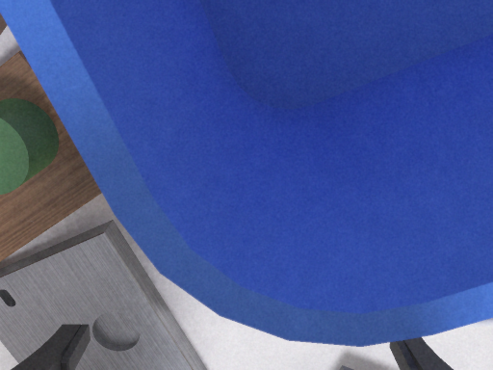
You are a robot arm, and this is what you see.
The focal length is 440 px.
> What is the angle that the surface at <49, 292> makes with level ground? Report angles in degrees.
0
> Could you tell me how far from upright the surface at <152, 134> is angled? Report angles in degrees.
0
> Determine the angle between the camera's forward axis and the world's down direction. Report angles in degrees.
21
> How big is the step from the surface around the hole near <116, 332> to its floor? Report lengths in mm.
4
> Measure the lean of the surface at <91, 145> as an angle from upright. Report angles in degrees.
90
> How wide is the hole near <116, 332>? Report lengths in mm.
24
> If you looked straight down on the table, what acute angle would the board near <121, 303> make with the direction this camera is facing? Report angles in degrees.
29
